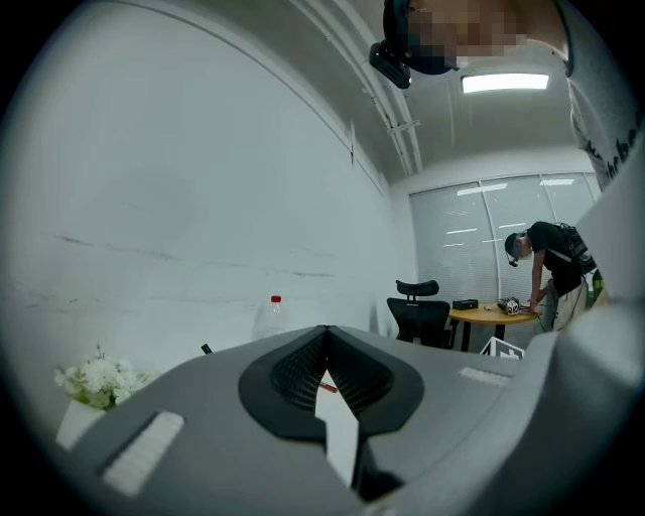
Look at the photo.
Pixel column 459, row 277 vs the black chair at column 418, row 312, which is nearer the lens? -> That would be the black chair at column 418, row 312.
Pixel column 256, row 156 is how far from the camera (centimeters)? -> It's about 49.1cm away.
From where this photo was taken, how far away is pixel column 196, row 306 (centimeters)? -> It's about 32.8cm away.
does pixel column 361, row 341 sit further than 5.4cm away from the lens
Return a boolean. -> True
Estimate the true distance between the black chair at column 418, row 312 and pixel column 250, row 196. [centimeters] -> Roughly 128.4cm.
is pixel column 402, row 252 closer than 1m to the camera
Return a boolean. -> False
